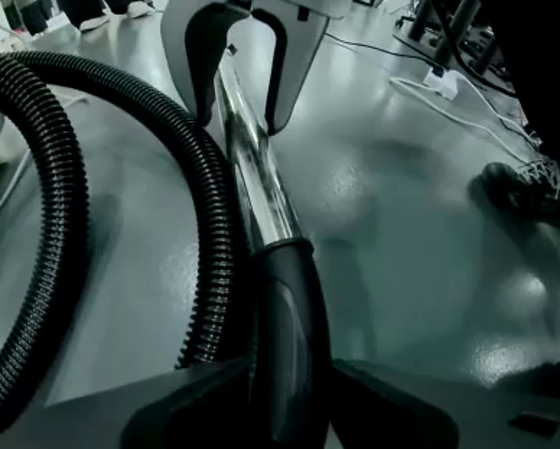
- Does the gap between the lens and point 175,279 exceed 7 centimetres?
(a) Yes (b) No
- (a) Yes
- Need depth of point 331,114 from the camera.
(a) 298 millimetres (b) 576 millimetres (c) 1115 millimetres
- (a) 298 millimetres
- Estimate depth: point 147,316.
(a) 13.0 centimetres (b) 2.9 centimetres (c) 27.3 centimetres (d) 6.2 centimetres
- (a) 13.0 centimetres
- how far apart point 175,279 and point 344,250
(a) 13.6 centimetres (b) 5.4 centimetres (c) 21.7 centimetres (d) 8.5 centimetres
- (a) 13.6 centimetres
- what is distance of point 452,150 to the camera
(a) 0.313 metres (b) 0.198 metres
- (a) 0.313 metres
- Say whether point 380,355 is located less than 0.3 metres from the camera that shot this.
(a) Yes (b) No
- (a) Yes
